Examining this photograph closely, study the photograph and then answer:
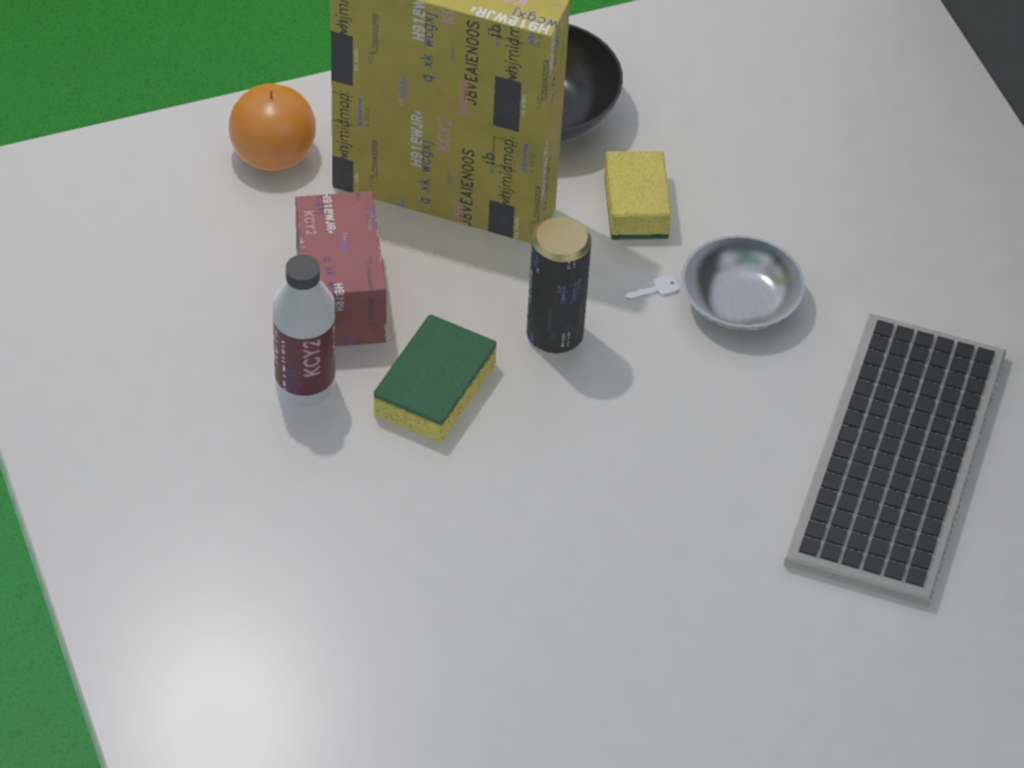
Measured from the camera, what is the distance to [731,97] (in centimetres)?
304.8

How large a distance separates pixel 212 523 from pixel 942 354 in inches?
26.89

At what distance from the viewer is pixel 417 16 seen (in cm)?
274.0

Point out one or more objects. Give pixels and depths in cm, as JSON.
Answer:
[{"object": "sponge", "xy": [435, 378], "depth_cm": 275.9}, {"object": "box", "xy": [346, 261], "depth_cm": 278.8}]

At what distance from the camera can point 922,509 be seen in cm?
270.3

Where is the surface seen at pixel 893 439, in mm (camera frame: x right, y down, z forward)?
(340, 49, 2753)

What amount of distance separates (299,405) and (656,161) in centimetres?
43.4

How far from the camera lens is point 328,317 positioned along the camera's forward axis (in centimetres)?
269.9

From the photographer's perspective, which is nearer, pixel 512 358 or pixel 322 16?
pixel 512 358

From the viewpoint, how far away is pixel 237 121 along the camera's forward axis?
2915mm

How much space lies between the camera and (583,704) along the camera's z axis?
8.459ft

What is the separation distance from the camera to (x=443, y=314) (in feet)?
9.352

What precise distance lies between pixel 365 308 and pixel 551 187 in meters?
0.232

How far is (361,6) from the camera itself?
108.46 inches

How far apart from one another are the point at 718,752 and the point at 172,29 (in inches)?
85.02

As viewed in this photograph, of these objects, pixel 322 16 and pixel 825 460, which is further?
pixel 322 16

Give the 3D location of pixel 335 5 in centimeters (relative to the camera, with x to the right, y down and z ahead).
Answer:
(-15.8, -33.9, 276.5)
